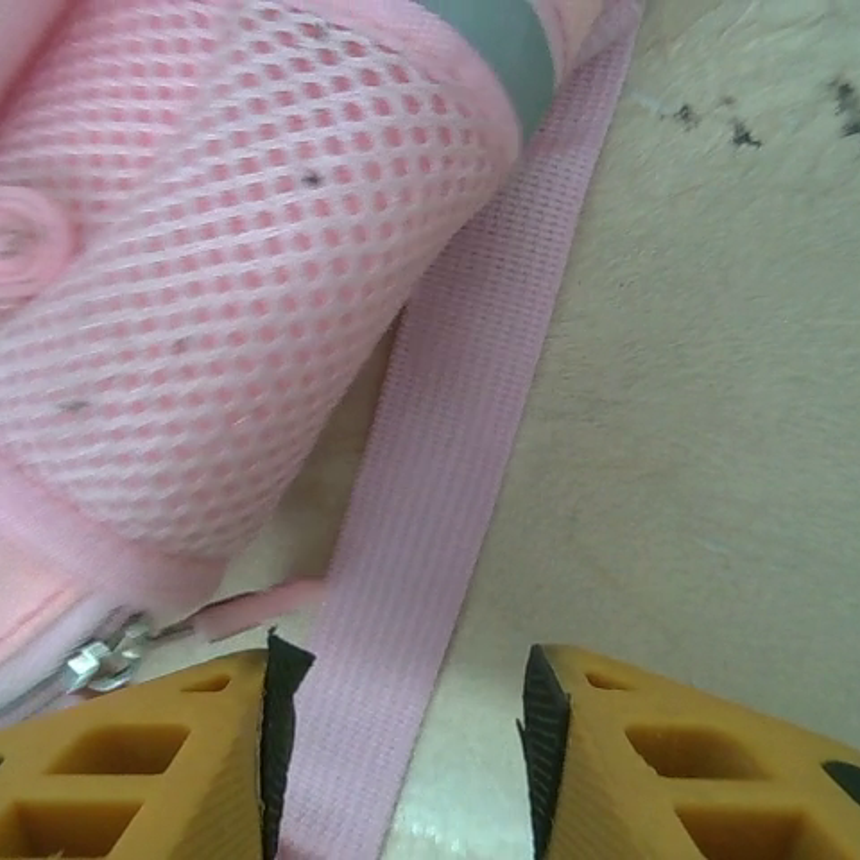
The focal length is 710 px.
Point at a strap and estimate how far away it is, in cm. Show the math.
Position in the image: (447, 538)
Edges: (378, 405), (512, 445)
Size in pixels = √((512 − 378)² + (445 − 405)²) = 140 px
Real size ≈ 2.5 cm
Depth = focal length × real size ÷ size in pixels = 710 × 2.5 ÷ 140 = 12.7 cm
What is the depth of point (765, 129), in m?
0.113
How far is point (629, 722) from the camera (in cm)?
7.0
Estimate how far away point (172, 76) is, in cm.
8.2
